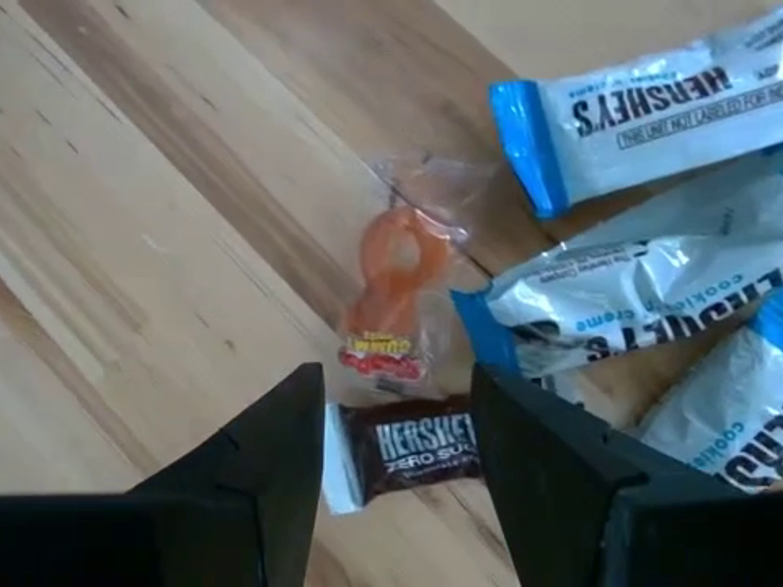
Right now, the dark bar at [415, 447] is 4.5 centimetres from the gripper tips.
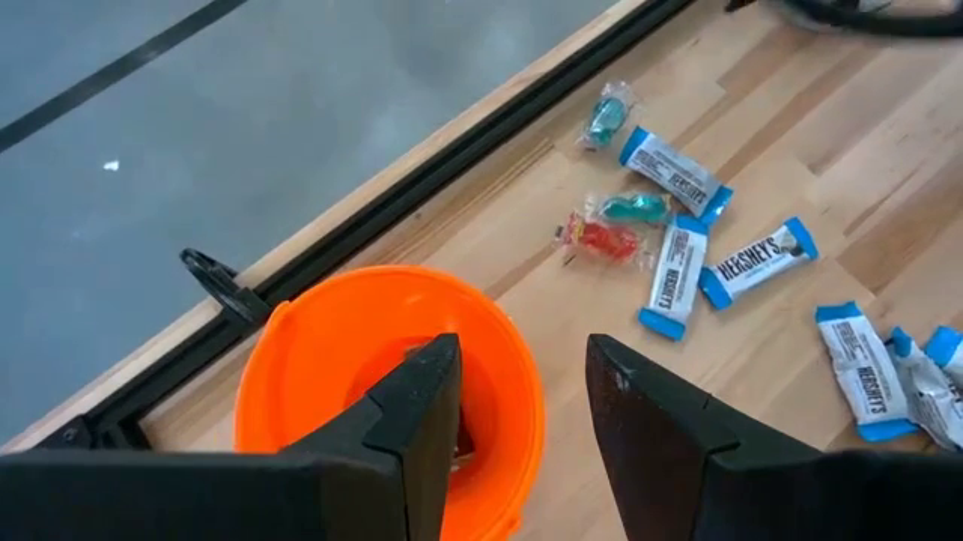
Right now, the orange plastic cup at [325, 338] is 18.4 centimetres from the gripper tips.
